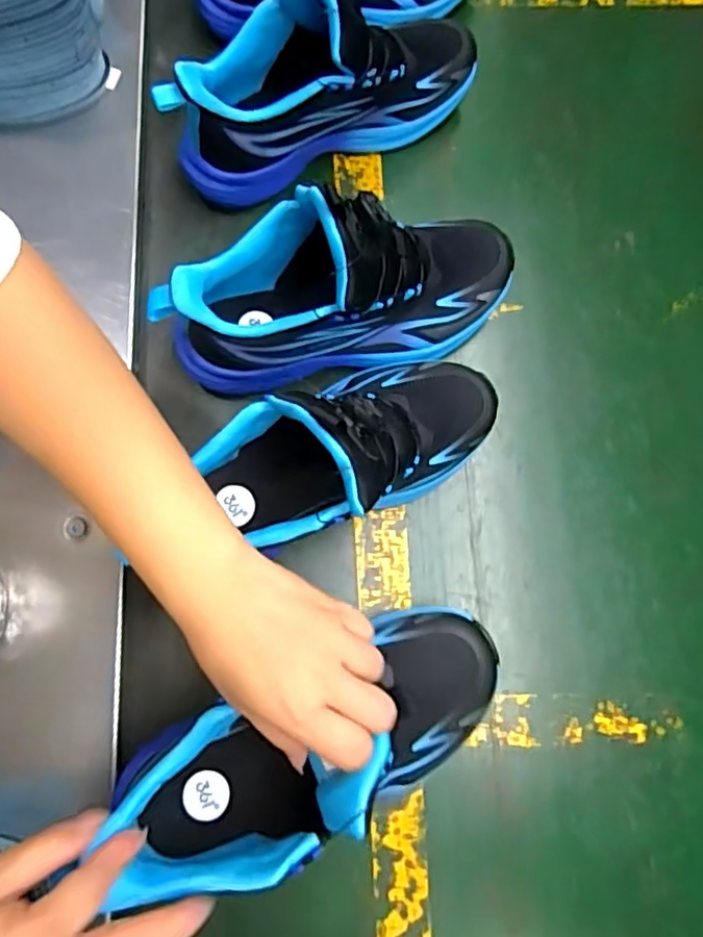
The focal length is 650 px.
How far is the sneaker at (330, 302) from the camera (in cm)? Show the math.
Edges: (148, 318), (513, 249)
Real size across the line of sight ~ 24.8 cm
Size in the image = sqrt((513 - 148)**2 + (318 - 249)**2) = 371 px
Depth = focal length * real size / size in the image = 650 * 24.8 / 371 = 43.5 cm
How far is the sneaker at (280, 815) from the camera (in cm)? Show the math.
Edges: (105, 897), (497, 680)
Real size across the line of sight ~ 24.5 cm
Size in the image = sqrt((497 - 105)**2 + (897 - 680)**2) = 448 px
Depth = focal length * real size / size in the image = 650 * 24.5 / 448 = 35.5 cm
